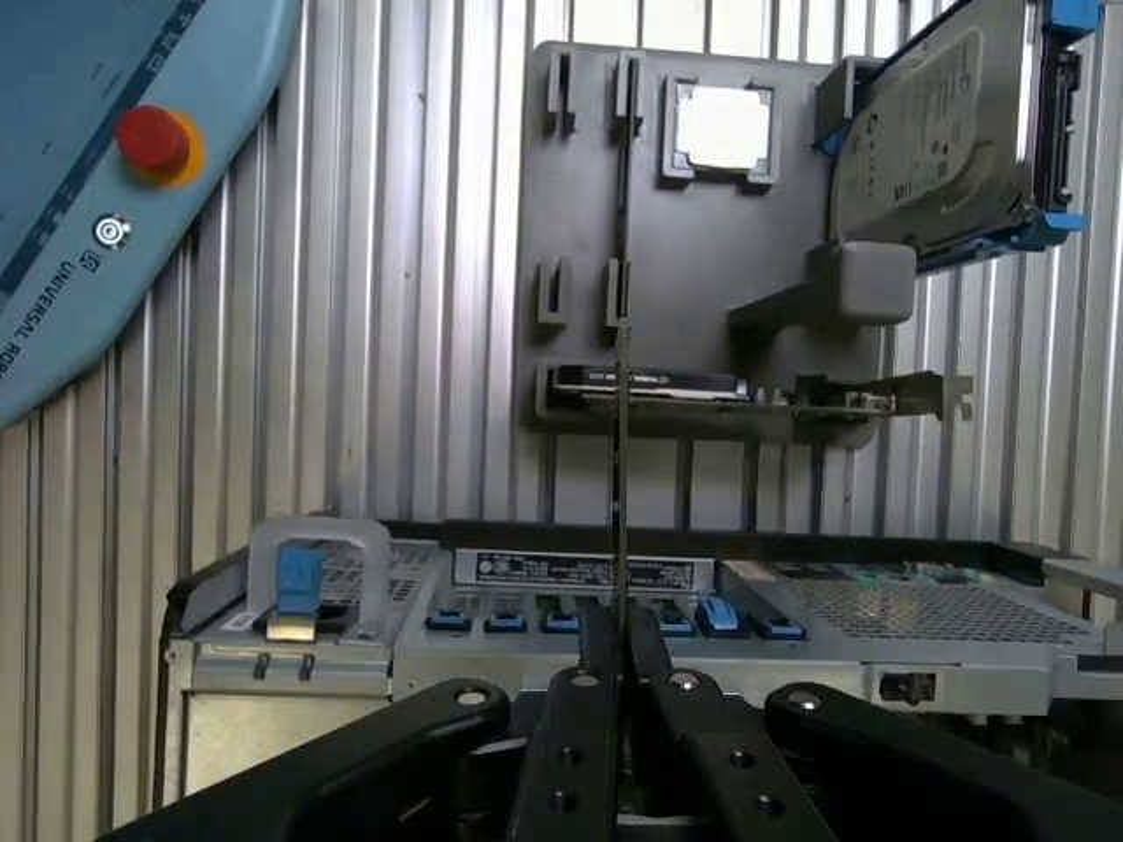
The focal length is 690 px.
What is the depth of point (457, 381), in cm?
38.8
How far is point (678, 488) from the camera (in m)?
0.401
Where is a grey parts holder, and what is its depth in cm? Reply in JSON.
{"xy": [676, 176], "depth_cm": 37.5}
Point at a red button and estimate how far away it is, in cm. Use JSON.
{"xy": [153, 141], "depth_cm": 31.8}
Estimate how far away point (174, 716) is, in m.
0.219
